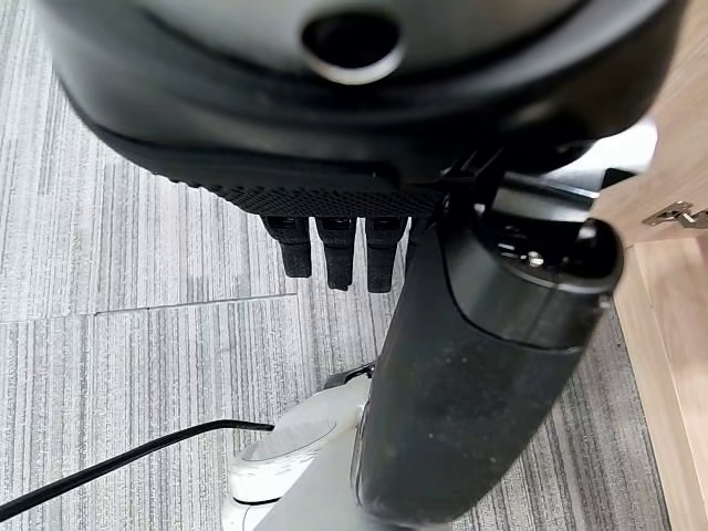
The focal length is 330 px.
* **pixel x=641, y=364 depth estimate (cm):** 49
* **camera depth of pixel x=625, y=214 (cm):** 42
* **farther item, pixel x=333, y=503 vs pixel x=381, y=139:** pixel x=333, y=503
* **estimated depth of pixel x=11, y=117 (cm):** 59
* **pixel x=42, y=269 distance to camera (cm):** 53
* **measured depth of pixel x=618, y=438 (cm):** 48
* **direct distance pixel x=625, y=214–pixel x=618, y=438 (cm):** 32
